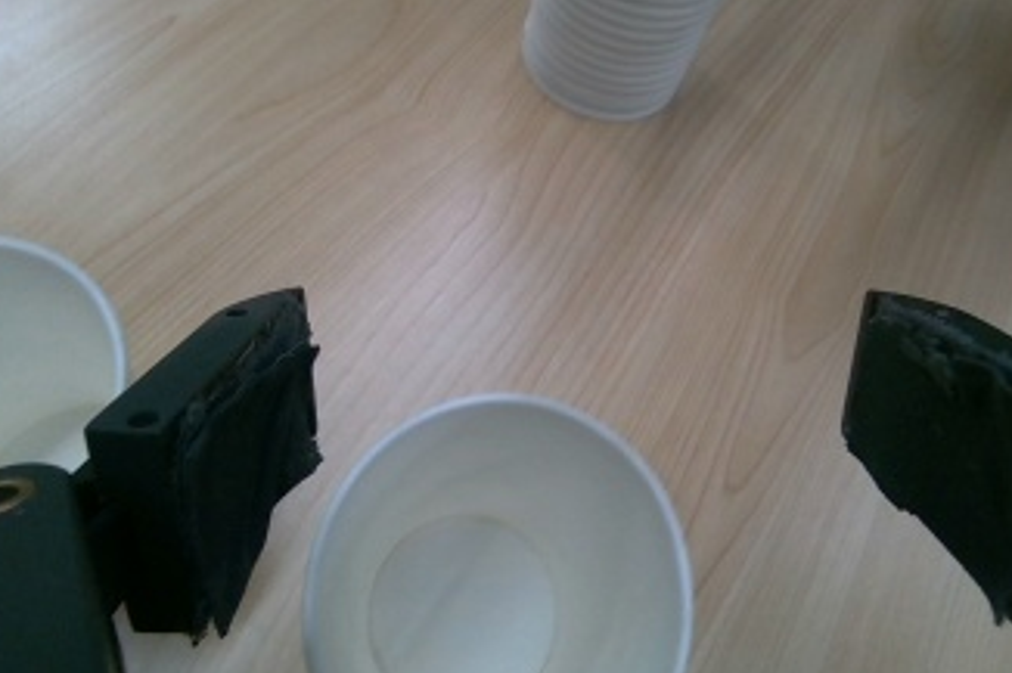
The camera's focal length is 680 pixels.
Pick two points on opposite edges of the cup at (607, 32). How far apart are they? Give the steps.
Actual size: about 7.1 cm
Endpoints: (526, 32), (703, 32)
Size in pixels = 703 - 526 = 177 px
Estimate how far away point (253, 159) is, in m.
0.251
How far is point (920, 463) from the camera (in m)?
0.083
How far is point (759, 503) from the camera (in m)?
0.220
